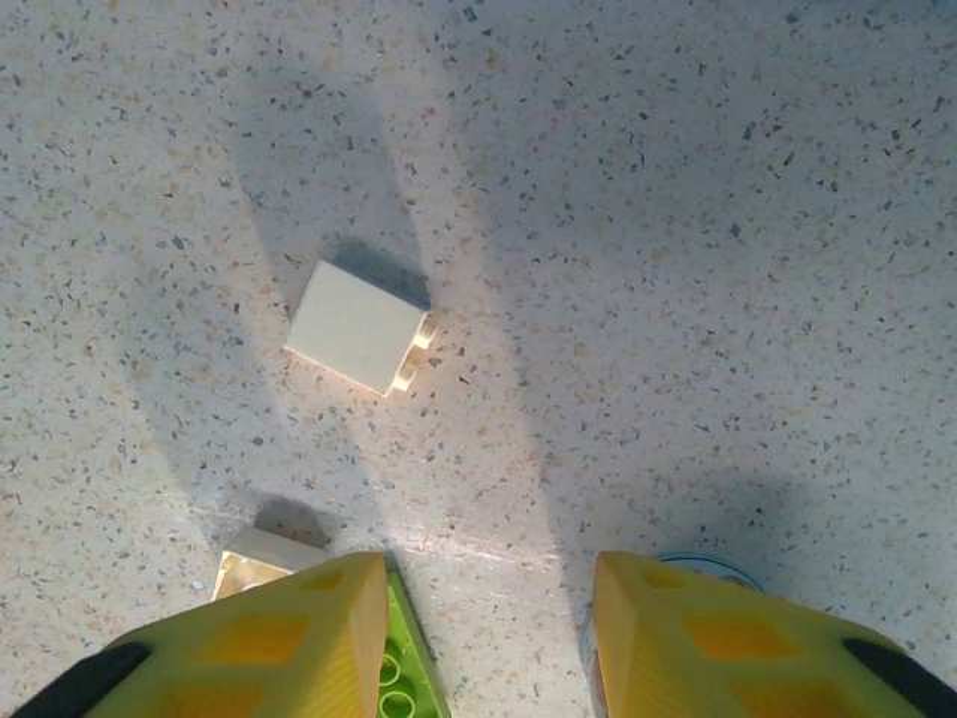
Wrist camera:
With scissors working down from the picture's top, which of the green lego seen at <410, 694> or the square cream plastic brick seen at <353, 328> do they reach first?
the square cream plastic brick
Were the square cream plastic brick seen at <353, 328> dragged directly toward the gripper, would it drift left or right in this view?
right
